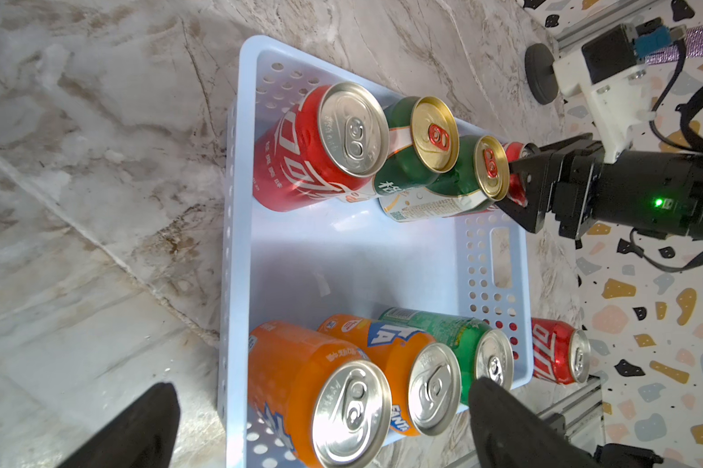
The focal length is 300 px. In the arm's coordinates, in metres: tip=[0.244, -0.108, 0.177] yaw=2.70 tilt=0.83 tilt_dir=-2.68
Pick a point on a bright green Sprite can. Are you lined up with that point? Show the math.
Bright green Sprite can: at (478, 344)
Where the gripper would land if lowered vertically: (236, 345)
Gap right in the image ≈ 0.174 m
Gap up in the image ≈ -0.015 m
Image right, in the arm's axes = (cos(yaw), sin(yaw)) = (cos(2.70), sin(2.70)) = (-0.904, 0.427)
Image up, in the arm's axes = (-sin(yaw), cos(yaw)) = (-0.427, -0.904)
Move = gap right · image right + gap up · image up = 0.174 · (-0.904, 0.427) + (-0.015) · (-0.427, -0.904) = (-0.151, 0.088) m
Target = tip + move = (0.244, -0.108) + (-0.151, 0.088) = (0.093, -0.020) m
Distance to move = √((-0.151)² + 0.088²) = 0.175 m
Lined up (within 0.02 m)? 0.175 ≥ 0.02, so no
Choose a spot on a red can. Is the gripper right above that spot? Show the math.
Red can: at (320, 154)
Where the gripper would land if lowered vertically: (236, 345)
Gap right in the image ≈ 0.033 m
Gap up in the image ≈ 0.098 m
Image right, in the arm's axes = (cos(yaw), sin(yaw)) = (cos(2.70), sin(2.70)) = (-0.904, 0.427)
Image up, in the arm's axes = (-sin(yaw), cos(yaw)) = (-0.427, -0.904)
Move = gap right · image right + gap up · image up = 0.033 · (-0.904, 0.427) + 0.098 · (-0.427, -0.904) = (-0.072, -0.075) m
Target = tip + move = (0.244, -0.108) + (-0.072, -0.075) = (0.172, -0.183) m
Distance to move = √((-0.072)² + (-0.075)²) = 0.104 m
Lined up (within 0.02 m)? 0.104 ≥ 0.02, so no
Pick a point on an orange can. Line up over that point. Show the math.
Orange can: at (418, 363)
Where the gripper would land if lowered vertically: (236, 345)
Gap right in the image ≈ 0.107 m
Gap up in the image ≈ -0.018 m
Image right, in the arm's axes = (cos(yaw), sin(yaw)) = (cos(2.70), sin(2.70)) = (-0.904, 0.427)
Image up, in the arm's axes = (-sin(yaw), cos(yaw)) = (-0.427, -0.904)
Move = gap right · image right + gap up · image up = 0.107 · (-0.904, 0.427) + (-0.018) · (-0.427, -0.904) = (-0.089, 0.062) m
Target = tip + move = (0.244, -0.108) + (-0.089, 0.062) = (0.155, -0.046) m
Distance to move = √((-0.089)² + 0.062²) = 0.108 m
Already lined up (within 0.02 m)? 0.108 ≥ 0.02, so no
